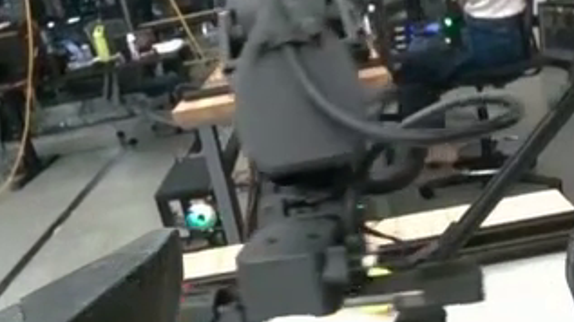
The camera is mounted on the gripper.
Looking through the camera, the spot at (221, 167) is about 2.30 metres away.
The spot at (124, 181) appears at a camera distance of 4.16 metres.
From where the picture was taken, the spot at (181, 161) is about 2.78 metres away.
The actual distance between the spot at (124, 181) and the spot at (221, 167) is close to 2.07 metres.
The spot at (140, 136) sits 5.20 metres from the camera.
